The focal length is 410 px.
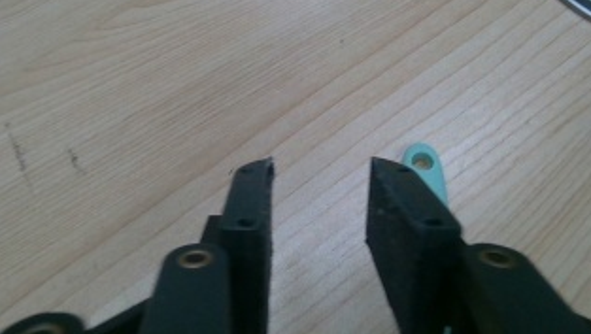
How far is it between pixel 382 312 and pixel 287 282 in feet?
0.11

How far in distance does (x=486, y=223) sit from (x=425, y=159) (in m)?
0.03

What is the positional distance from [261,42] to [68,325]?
6.40 inches

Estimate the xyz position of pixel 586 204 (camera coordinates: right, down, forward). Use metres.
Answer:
(0.107, 0.014, 0.155)

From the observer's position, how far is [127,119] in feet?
0.60

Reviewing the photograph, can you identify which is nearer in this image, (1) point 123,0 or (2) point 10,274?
(2) point 10,274

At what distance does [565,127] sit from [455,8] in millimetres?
74

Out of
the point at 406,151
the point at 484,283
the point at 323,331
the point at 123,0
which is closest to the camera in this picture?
the point at 484,283

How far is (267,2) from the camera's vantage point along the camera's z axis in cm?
20.7

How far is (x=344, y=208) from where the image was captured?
0.16 m

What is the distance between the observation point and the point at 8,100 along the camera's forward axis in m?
0.19

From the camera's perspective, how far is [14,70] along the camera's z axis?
20.0 centimetres

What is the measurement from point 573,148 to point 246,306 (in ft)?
0.49

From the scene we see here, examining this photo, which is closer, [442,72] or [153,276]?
[153,276]

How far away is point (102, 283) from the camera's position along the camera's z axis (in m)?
0.15

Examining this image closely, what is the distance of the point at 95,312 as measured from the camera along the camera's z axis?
148 mm

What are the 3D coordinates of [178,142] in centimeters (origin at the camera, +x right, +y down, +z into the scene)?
(-5.1, -1.1, 17.7)

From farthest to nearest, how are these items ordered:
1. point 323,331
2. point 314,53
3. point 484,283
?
point 314,53
point 323,331
point 484,283

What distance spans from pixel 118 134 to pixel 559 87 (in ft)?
0.63

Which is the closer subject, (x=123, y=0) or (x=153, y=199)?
(x=153, y=199)

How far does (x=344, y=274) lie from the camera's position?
149mm

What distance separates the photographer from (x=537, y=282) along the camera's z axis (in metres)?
0.07

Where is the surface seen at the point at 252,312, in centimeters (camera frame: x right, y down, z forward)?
(-0.9, 2.8, 7.9)
